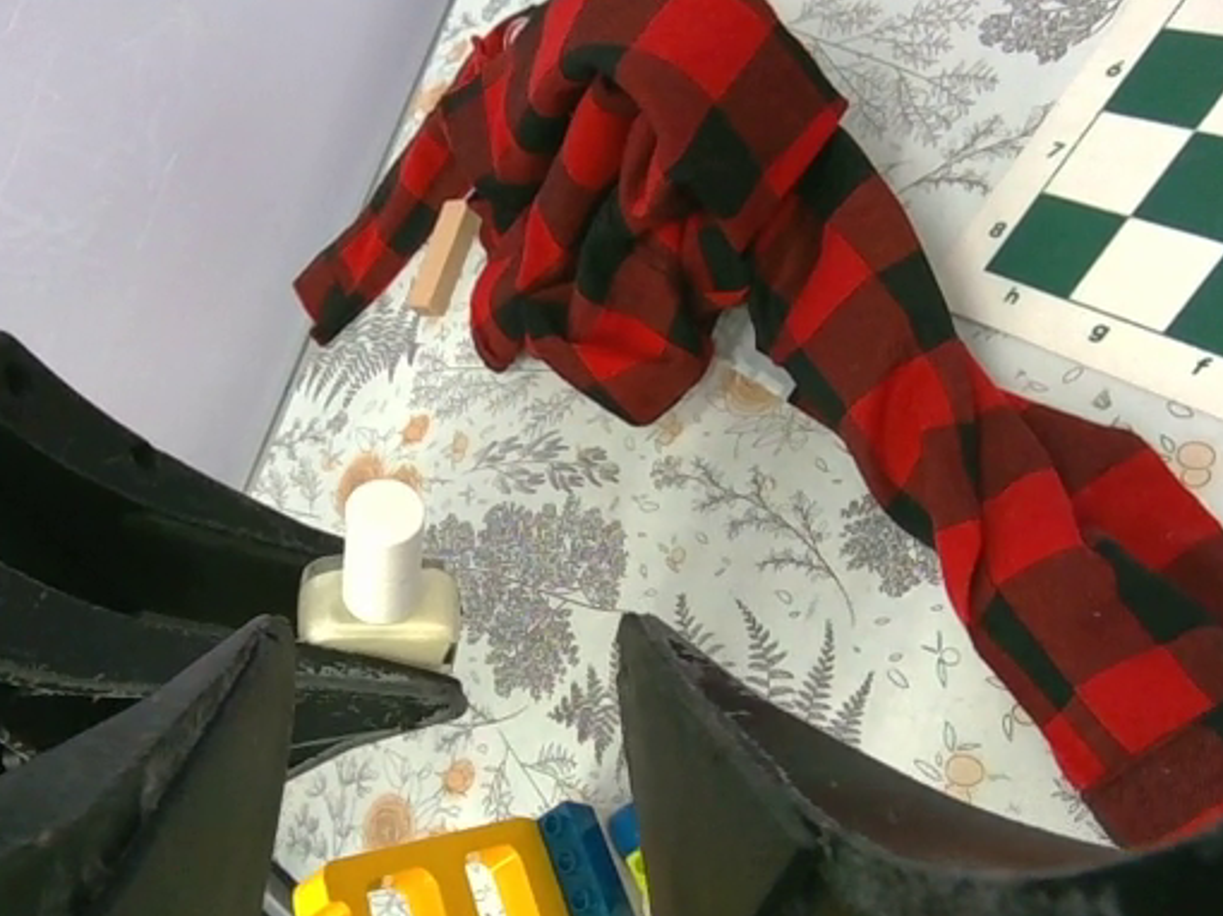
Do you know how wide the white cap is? 1.5 cm.
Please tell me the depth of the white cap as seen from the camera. 20.0 cm.
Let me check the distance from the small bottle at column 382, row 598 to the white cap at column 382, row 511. 2.1 cm.
